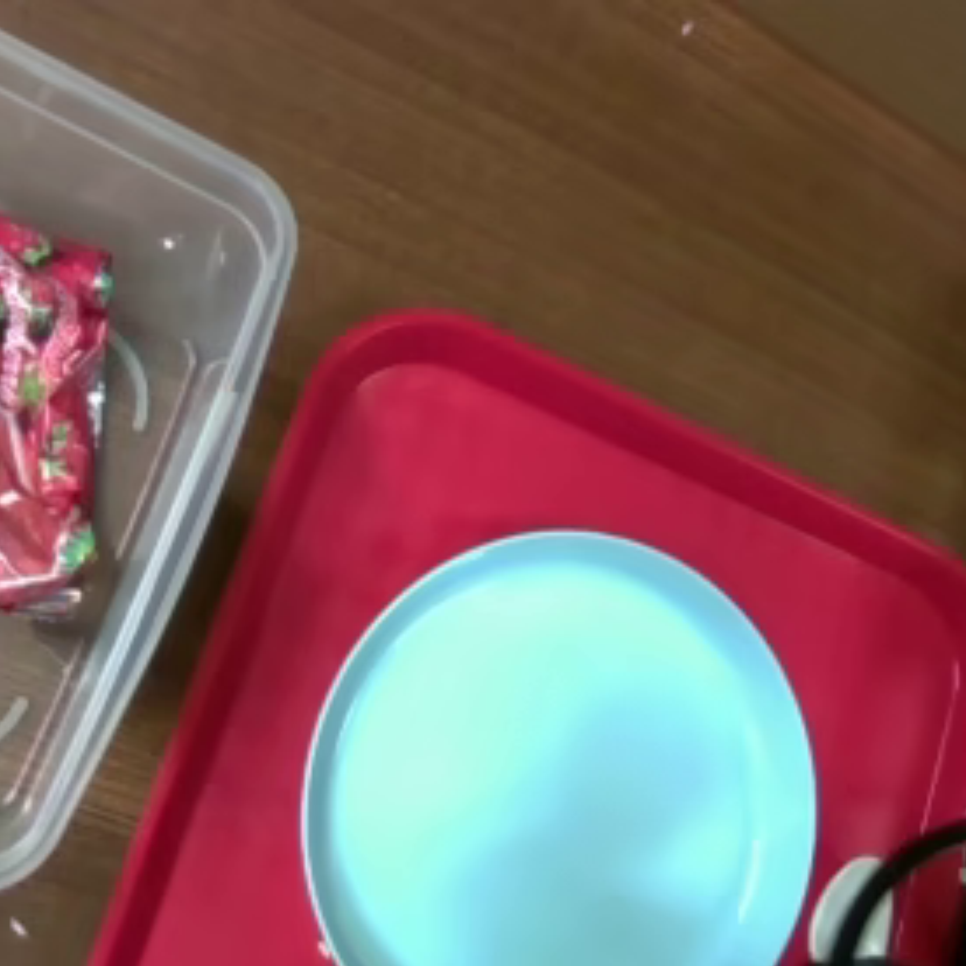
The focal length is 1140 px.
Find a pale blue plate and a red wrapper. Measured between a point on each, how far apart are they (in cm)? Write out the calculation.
Pale blue plate: pixel (558, 775), depth ≈ 39.3 cm
Red wrapper: pixel (19, 302), depth ≈ 32.9 cm
Difference in the image plane ≈ 21.5 cm
Depth difference = 39.3 − 32.9 = 6.4 cm
Distance = √(difference in the image plane² + depth difference²) = √(21.5² + 6.4²) = 22.4 cm
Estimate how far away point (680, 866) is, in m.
0.406
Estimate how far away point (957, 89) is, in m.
0.467
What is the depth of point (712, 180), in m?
0.450
